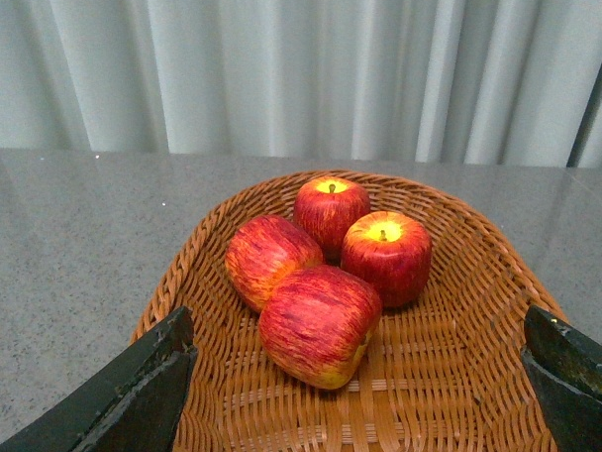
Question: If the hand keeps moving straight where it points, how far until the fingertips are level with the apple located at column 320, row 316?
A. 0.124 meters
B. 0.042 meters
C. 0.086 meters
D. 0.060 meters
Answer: C

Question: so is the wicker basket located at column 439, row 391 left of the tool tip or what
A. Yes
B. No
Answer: B

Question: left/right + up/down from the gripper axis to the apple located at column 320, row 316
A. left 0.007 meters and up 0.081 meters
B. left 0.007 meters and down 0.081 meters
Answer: B

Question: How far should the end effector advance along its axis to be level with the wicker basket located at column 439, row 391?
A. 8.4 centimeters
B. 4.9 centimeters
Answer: A

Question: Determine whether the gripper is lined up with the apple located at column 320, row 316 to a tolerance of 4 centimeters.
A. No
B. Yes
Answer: A

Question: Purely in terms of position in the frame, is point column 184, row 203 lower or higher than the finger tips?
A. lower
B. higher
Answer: B

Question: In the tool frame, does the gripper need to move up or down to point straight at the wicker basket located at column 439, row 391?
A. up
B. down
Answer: B

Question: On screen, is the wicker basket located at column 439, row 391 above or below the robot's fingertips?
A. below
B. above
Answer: A

